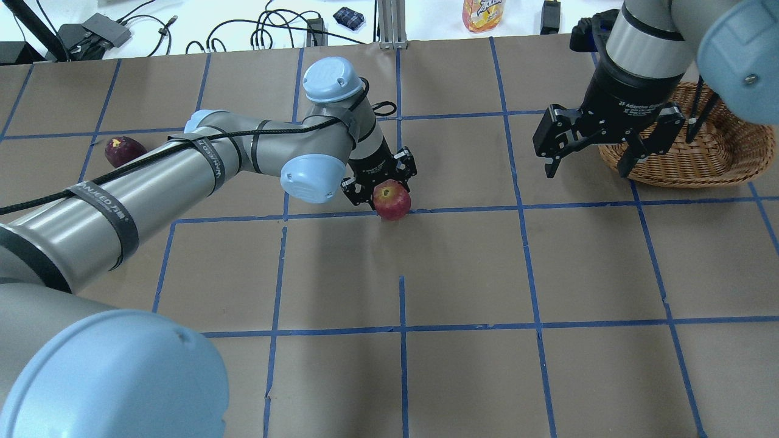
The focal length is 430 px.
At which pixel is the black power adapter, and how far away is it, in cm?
(551, 10), 116.7 cm
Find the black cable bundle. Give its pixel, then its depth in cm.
(314, 26), 118.8 cm
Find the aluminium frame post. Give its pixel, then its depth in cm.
(392, 13), 97.4 cm
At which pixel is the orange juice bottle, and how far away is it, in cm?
(478, 16), 114.7 cm
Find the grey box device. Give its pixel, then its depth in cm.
(115, 33), 122.9 cm
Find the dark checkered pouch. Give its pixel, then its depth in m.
(352, 19), 1.210 m
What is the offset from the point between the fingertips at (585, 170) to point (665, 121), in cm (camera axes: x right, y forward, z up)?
5.0, -8.3, 4.4
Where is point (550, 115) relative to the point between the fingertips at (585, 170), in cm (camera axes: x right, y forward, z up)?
-7.2, -7.4, 5.3
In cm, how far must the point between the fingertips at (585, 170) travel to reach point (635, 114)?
13.8
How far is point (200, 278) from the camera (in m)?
0.849
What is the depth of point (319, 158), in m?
0.533
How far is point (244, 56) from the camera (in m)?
1.095
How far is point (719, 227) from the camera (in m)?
0.835
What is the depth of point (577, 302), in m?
0.792
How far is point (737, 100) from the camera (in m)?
0.254
